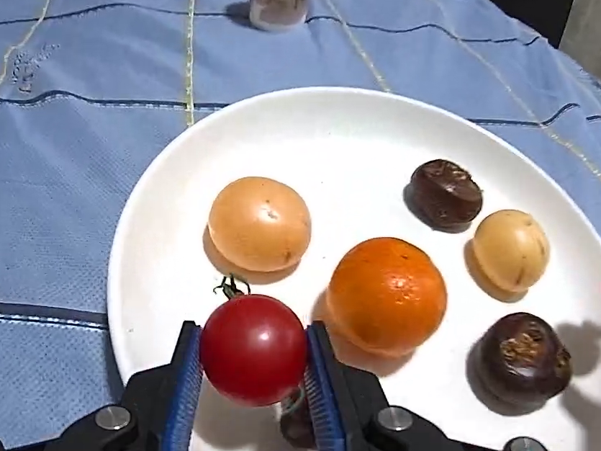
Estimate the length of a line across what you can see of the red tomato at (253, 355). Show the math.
Actual size ≈ 2.9 cm
Opposite edges: (253, 295), (253, 405)
Size in pixels = 405 − 295 = 110 px
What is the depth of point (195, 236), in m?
0.20
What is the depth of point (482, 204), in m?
0.22
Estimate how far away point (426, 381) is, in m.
0.17
